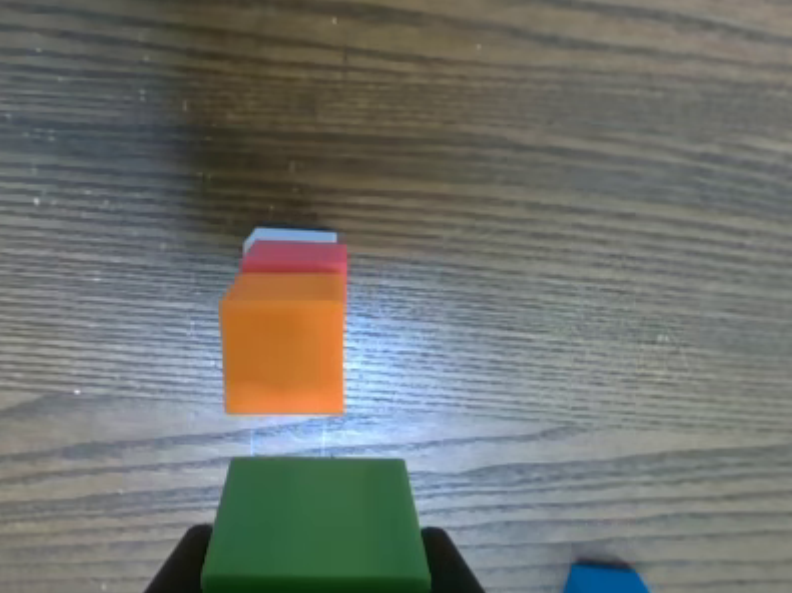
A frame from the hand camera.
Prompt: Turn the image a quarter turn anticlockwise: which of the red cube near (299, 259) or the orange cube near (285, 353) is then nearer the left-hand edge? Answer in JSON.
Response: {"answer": "the red cube"}

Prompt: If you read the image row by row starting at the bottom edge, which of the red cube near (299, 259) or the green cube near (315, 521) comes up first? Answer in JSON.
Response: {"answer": "the green cube"}

